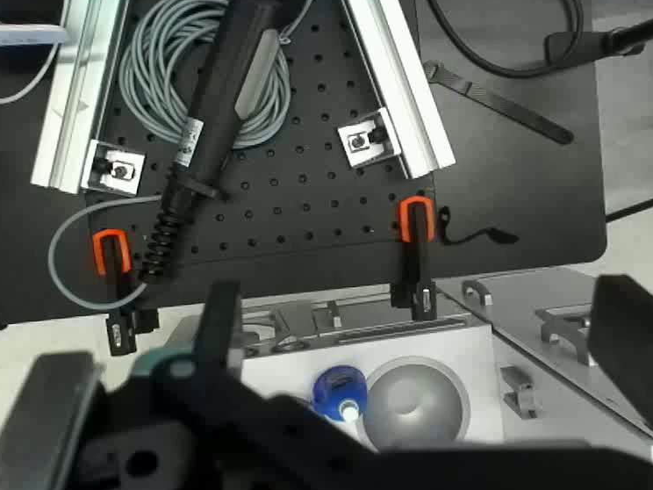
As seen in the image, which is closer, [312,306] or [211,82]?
[211,82]

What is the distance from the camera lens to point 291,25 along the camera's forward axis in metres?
0.543

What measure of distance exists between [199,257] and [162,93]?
0.145 meters

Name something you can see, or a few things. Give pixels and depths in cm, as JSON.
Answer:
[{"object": "black table", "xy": [269, 222], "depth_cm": 56.6}]

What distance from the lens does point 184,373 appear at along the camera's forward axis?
4.43 inches

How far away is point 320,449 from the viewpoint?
3.46 inches

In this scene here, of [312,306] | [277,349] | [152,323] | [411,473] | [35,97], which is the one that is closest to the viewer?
[411,473]

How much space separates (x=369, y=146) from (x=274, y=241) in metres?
0.118

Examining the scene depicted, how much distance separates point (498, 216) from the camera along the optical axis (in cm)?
58.8

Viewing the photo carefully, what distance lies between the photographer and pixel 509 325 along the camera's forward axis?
2.950 ft

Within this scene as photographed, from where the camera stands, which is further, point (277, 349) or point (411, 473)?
point (277, 349)

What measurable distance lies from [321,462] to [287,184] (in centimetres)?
48.8

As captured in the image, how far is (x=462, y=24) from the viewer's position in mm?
573

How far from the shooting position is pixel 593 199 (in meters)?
0.594

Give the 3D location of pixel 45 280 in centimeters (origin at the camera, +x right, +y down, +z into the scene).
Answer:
(-25.3, 3.2, 57.1)

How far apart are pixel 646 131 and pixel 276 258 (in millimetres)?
1086

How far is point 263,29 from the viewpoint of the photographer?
507 mm

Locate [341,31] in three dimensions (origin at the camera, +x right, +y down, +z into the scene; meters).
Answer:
(0.013, -0.186, 0.557)
